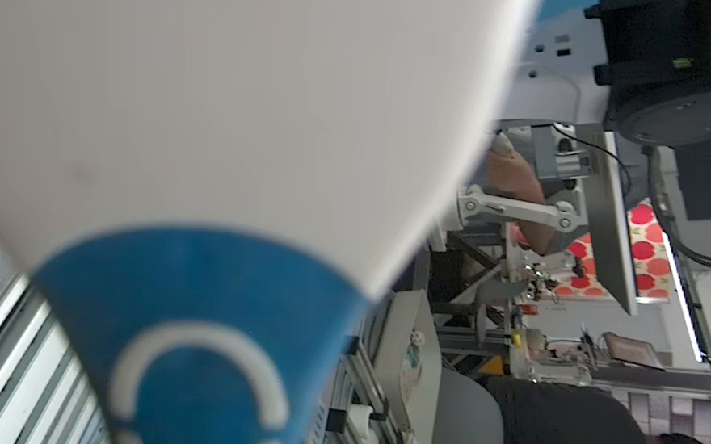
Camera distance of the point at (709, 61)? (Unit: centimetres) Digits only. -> 36.5
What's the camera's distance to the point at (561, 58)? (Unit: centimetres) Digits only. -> 40.2
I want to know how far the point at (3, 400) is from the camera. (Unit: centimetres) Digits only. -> 30.8
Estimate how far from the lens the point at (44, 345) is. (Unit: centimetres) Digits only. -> 33.9
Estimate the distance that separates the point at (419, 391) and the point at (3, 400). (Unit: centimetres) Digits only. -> 121.7
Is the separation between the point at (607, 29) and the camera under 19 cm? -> no
